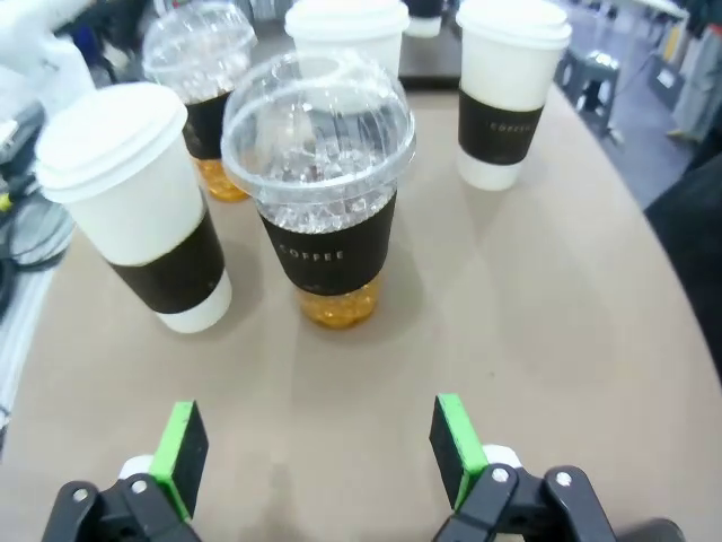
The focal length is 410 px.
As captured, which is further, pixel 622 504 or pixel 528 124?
pixel 528 124

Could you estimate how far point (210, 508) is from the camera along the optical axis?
7.49 inches

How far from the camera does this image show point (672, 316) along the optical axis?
0.22 meters

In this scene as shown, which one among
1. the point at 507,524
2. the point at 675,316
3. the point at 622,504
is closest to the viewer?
the point at 507,524

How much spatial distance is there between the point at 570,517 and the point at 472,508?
0.93 inches

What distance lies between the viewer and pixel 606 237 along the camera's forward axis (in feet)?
0.89

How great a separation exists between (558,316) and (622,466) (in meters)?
0.10

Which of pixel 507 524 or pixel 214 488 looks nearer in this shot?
pixel 507 524

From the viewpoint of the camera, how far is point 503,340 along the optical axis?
0.24 metres

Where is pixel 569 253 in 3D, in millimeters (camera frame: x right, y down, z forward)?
(156, -22, 268)

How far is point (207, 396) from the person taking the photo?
22.5 cm

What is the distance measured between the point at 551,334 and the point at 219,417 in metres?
0.20

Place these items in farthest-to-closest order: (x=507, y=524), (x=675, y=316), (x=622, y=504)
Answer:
(x=675, y=316), (x=622, y=504), (x=507, y=524)

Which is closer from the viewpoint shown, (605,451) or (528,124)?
(605,451)

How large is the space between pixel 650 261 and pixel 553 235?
82 mm

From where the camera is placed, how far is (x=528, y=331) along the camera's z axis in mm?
238

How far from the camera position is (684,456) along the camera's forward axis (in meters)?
0.17

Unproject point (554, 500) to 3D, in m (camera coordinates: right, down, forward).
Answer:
(0.048, 0.052, 0.081)

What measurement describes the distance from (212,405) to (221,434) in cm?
1.8

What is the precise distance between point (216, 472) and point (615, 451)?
8.86 inches

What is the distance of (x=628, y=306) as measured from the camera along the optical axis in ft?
0.78

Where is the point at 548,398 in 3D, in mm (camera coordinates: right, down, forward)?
(113, 66, 212)

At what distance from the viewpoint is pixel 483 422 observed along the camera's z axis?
0.684 feet
